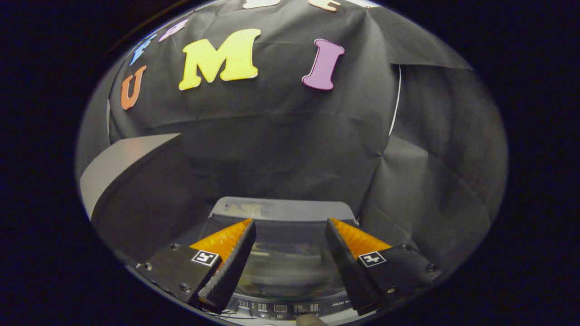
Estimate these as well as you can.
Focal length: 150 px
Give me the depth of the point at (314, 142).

43.9 centimetres

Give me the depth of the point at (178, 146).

39.6 centimetres

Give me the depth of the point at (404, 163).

41.4 centimetres

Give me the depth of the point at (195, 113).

33.4 centimetres

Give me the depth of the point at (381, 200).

49.8 centimetres

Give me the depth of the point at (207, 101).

32.0 centimetres

